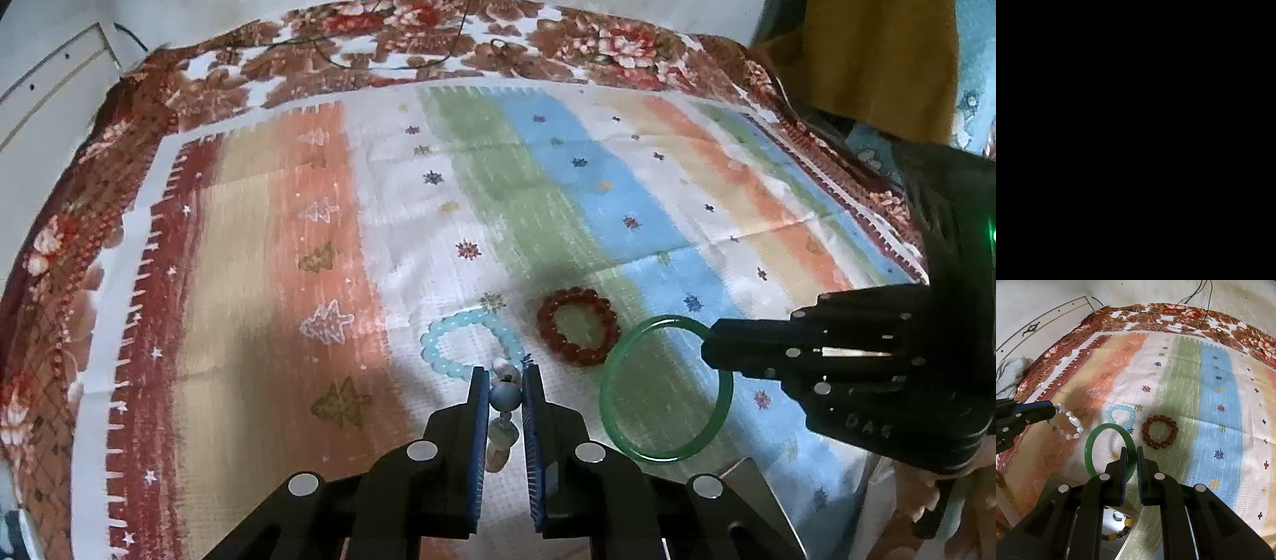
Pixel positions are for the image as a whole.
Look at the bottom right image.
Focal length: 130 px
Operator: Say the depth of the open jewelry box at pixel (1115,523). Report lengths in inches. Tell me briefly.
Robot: Roughly 6.7 inches from the viewpoint.
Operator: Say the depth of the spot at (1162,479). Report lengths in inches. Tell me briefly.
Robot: Roughly 3.0 inches from the viewpoint.
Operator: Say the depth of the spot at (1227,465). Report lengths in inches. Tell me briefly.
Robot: Roughly 7.8 inches from the viewpoint.
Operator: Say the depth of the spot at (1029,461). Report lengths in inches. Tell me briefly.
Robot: Roughly 9.3 inches from the viewpoint.
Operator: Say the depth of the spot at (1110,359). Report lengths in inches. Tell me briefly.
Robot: Roughly 16.2 inches from the viewpoint.
